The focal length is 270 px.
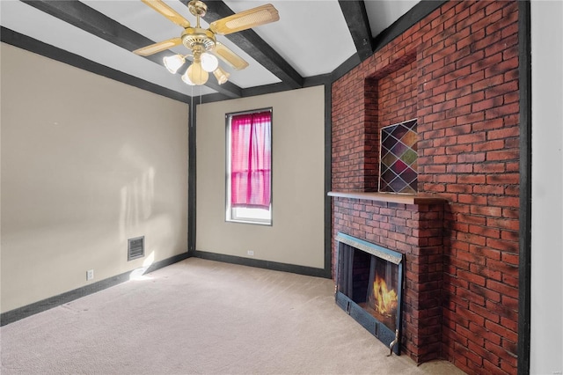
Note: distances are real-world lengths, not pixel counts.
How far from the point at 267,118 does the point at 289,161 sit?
81 cm

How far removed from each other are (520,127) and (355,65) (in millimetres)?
2048

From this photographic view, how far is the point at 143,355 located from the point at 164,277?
1.79 meters

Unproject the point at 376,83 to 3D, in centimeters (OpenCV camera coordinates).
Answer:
(113, -123, 320)

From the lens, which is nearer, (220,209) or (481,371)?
(481,371)

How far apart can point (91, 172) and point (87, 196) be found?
0.30 m

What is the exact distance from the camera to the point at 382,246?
2439mm

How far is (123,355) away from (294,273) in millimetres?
2366

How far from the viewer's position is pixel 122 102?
145 inches

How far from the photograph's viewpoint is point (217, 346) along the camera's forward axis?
2301mm

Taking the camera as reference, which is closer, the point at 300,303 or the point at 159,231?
the point at 300,303

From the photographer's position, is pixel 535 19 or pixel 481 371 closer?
pixel 535 19

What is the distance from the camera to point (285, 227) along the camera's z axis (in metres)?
4.14

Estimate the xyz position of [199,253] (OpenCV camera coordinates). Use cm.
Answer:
(-146, 118, 482)

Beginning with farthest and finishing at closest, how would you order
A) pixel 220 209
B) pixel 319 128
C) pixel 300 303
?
pixel 220 209, pixel 319 128, pixel 300 303

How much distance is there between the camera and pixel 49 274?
294 centimetres

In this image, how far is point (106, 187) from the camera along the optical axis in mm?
3506

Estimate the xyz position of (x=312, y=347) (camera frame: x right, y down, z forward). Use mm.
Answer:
(263, 1345, 2281)

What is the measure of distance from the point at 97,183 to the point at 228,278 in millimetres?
2106

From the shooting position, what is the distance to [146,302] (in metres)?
3.12

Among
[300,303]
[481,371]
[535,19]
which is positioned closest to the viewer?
[535,19]

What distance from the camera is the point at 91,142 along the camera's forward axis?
334 centimetres

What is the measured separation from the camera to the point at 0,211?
257 centimetres
